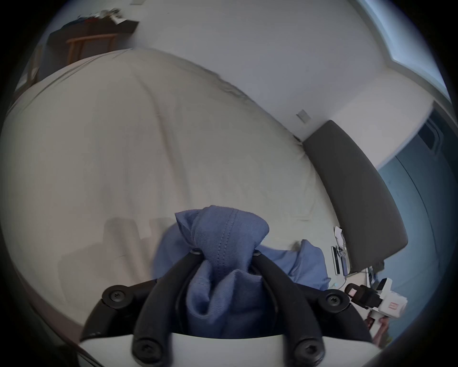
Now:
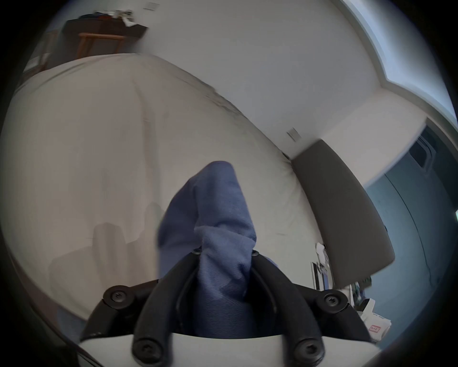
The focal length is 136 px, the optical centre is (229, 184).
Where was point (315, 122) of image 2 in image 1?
[324, 103]
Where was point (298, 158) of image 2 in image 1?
[309, 140]
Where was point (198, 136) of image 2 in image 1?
[214, 125]
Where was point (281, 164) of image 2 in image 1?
[294, 147]
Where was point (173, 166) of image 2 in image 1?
[195, 159]
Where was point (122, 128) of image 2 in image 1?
[132, 124]
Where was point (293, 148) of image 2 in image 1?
[303, 130]
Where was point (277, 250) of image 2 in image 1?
[301, 237]
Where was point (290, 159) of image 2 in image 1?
[301, 141]
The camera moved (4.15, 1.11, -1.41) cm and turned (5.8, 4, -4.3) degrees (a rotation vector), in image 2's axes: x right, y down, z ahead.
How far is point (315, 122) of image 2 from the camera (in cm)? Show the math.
In image 1: (324, 103)
Lens distortion: too large to triangulate
Depth by eye ≈ 124.6 cm
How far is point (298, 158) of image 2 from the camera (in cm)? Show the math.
In image 1: (309, 140)
Lens distortion: too large to triangulate
Depth by eye ≈ 149.9 cm
